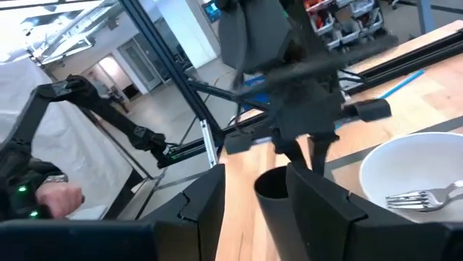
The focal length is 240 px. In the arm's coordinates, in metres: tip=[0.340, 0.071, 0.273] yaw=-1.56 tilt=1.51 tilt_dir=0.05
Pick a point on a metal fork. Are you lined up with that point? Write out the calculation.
Metal fork: pixel (419, 197)
Going straight down, the gripper lands: below the image
Offset right in the image: about 0.132 m
Offset up in the image: about 0.155 m
Image right, in the arm's axes = (cos(yaw), sin(yaw)) = (cos(-1.56), sin(-1.56)) = (0.011, -1.000)
Image up, in the arm's axes = (-sin(yaw), cos(yaw)) = (1.000, 0.011)
Move = offset right * image right + offset up * image up = 0.132 * (0.011, -1.000) + 0.155 * (1.000, 0.011) = (0.156, -0.130) m
Goal = tip + move = (0.340, 0.071) + (0.156, -0.130) = (0.496, -0.059) m
Distance to move = sqrt(0.156^2 + (-0.130)^2) = 0.203 m
Lined up (within 0.02 m)? 0.203 >= 0.02, so no
